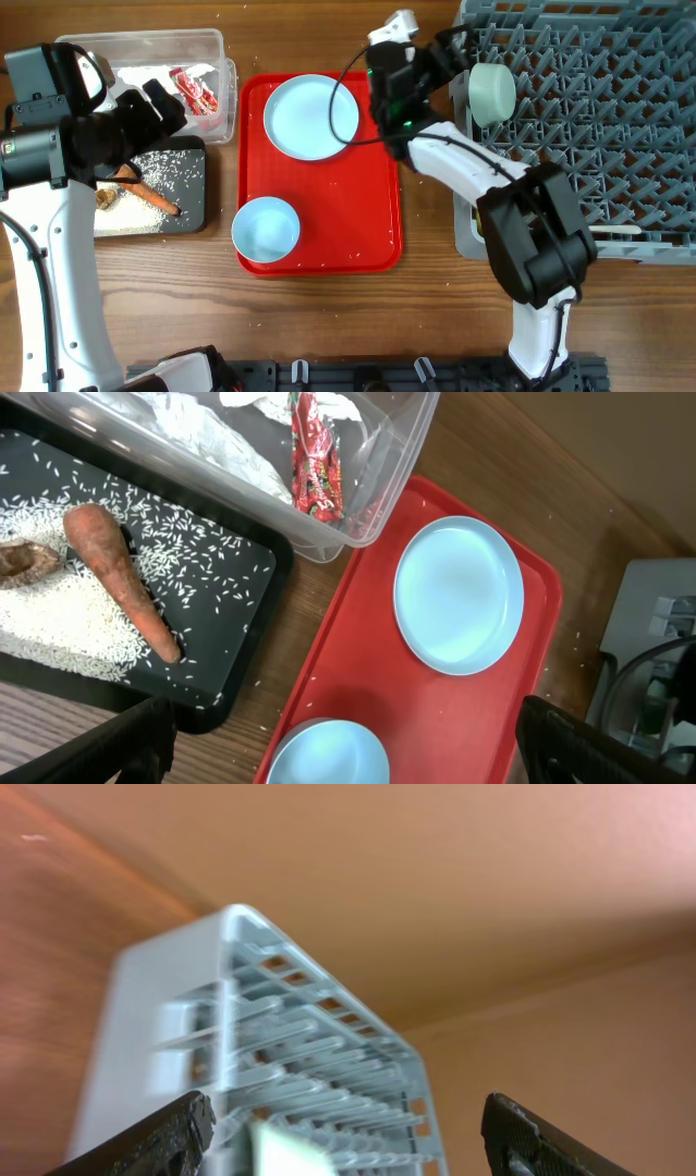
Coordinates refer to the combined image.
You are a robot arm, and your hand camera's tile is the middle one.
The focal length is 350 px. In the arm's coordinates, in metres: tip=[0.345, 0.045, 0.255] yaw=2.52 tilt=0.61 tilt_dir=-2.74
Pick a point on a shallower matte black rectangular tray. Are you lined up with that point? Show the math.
Shallower matte black rectangular tray: at (239, 599)
Spot straight below the gripper: (253, 638)
Gap right in the image ~ -0.014 m
Gap up in the image ~ 0.037 m
Image right, in the arm's axes = (cos(yaw), sin(yaw)) = (cos(2.52), sin(2.52)) = (-0.813, 0.582)
Image up, in the arm's axes = (-sin(yaw), cos(yaw)) = (-0.582, -0.813)
Move = gap right * image right + gap up * image up = -0.014 * (-0.813, 0.582) + 0.037 * (-0.582, -0.813) = (-0.010, -0.038) m
Goal = tip + move = (0.345, 0.045) + (-0.010, -0.038) = (0.335, 0.007) m
Distance to move = sqrt((-0.010)**2 + (-0.038)**2) = 0.039 m
Lined up (within 0.02 m)? 0.039 >= 0.02, so no
